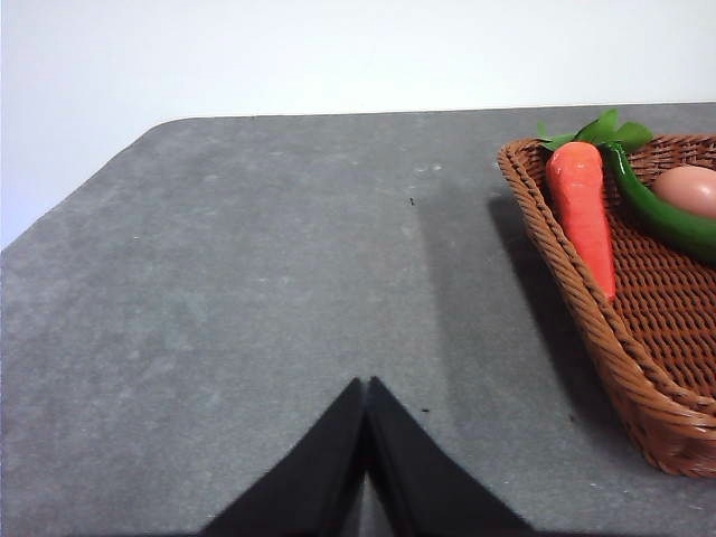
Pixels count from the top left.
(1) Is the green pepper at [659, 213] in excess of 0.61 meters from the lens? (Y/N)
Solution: N
